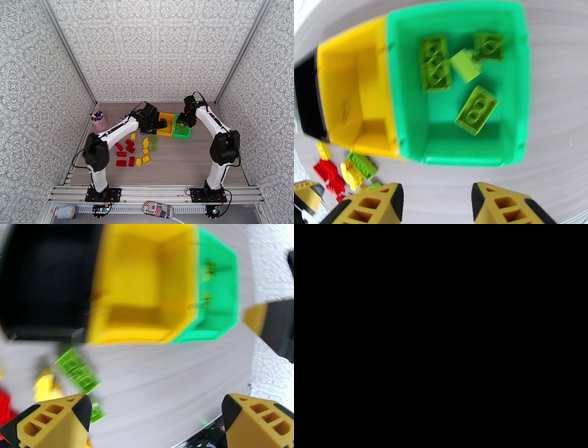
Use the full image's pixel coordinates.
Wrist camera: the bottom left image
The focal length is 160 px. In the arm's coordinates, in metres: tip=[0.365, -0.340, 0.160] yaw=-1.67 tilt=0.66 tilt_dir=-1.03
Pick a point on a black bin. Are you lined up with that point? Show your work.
Black bin: pixel (44, 279)
Where the gripper would land if lowered vertically: (99, 356)
Gap right in the picture ≈ -0.082 m
Gap up in the picture ≈ 0.110 m
Picture right, in the arm's axes = (cos(yaw), sin(yaw)) = (cos(-1.67), sin(-1.67)) = (-0.099, -0.995)
Picture up, in the arm's axes = (-sin(yaw), cos(yaw)) = (0.995, -0.099)
Move = gap right × picture right + gap up × picture up = -0.082 × (-0.099, -0.995) + 0.110 × (0.995, -0.099) = (0.118, 0.071) m
Target = tip + move = (0.365, -0.340) + (0.118, 0.071) = (0.483, -0.269) m
Length of the move = √(0.118² + 0.071²) = 0.138 m
Lined up (within 0.02 m)? 0.138 ≥ 0.02, so no
